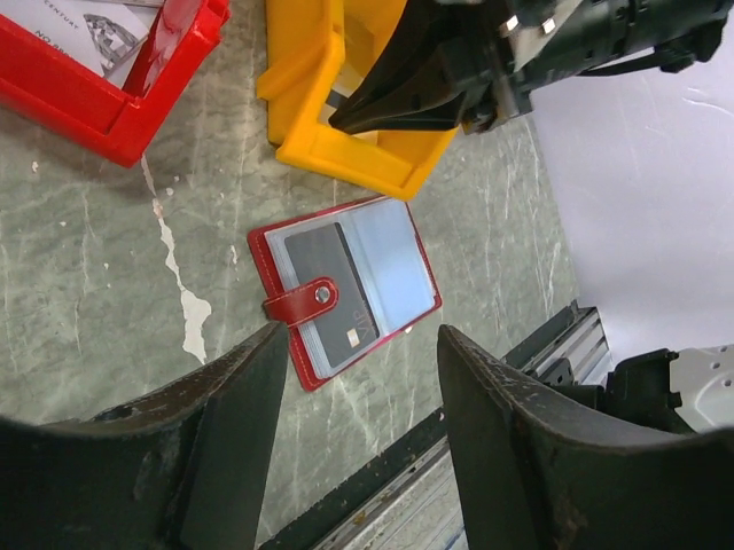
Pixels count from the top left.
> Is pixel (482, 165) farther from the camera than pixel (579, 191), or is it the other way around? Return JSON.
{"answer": "pixel (579, 191)"}
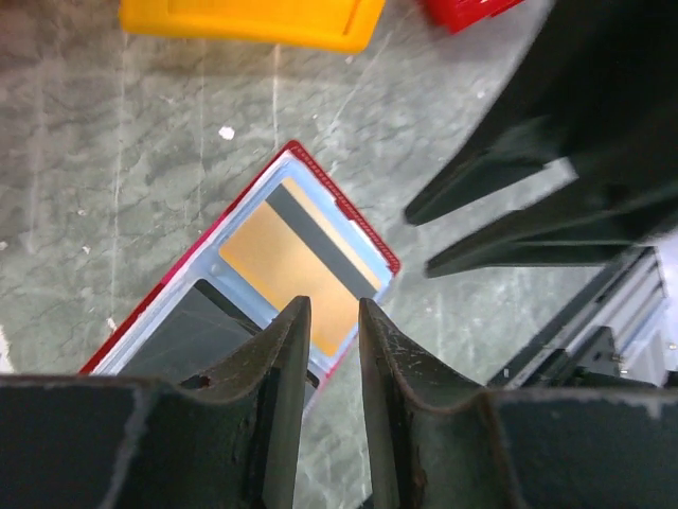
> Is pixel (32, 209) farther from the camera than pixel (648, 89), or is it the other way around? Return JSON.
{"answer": "pixel (32, 209)"}
